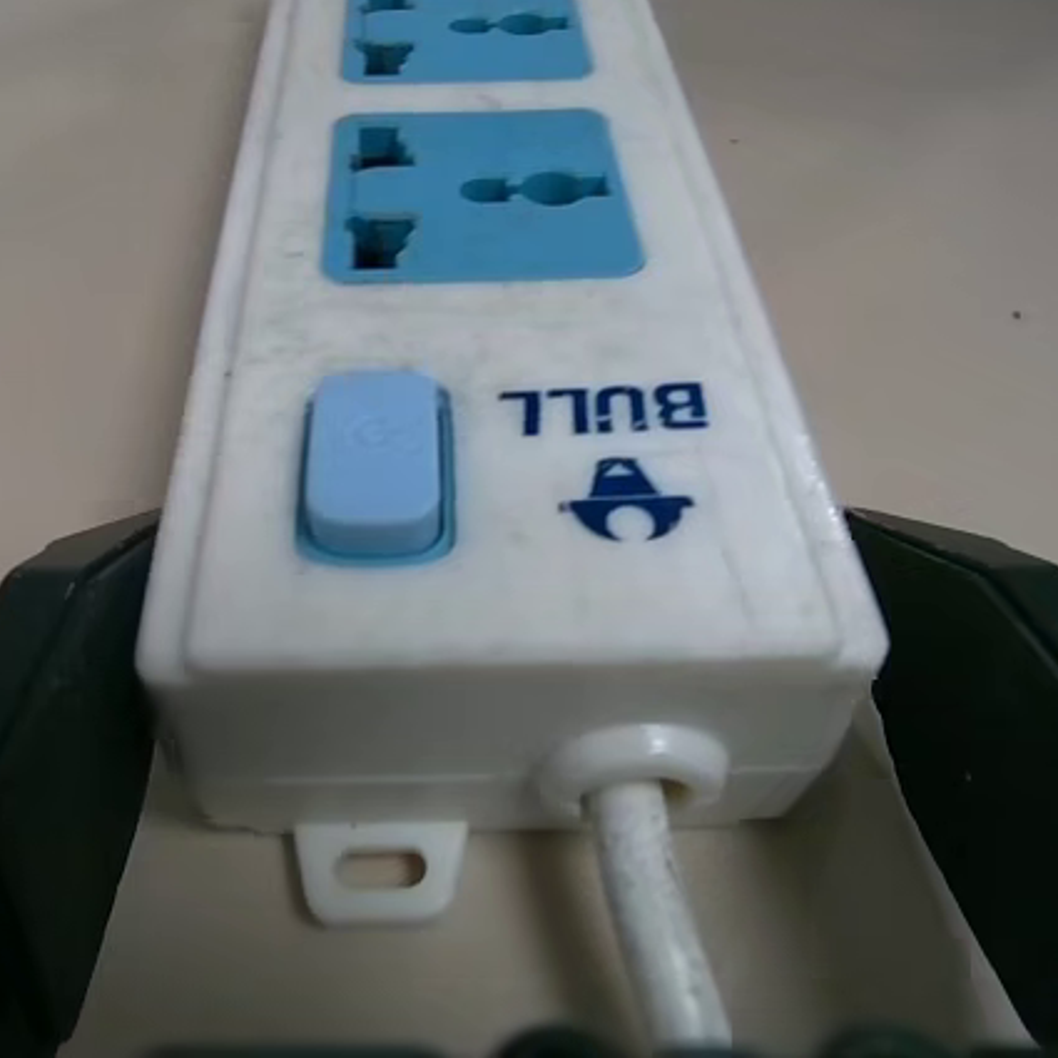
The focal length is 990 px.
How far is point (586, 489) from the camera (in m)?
0.078
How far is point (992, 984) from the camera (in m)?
0.083
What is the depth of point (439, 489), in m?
0.076
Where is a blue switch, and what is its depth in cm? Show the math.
Pixel: (377, 499)
Endpoints: (304, 466), (446, 466)
Apparent span = 446 − 304 = 142 px
True span ≈ 1.1 cm
Distance from the camera = focal length × true span ÷ apparent span = 990 × 1.1 ÷ 142 = 7.7 cm
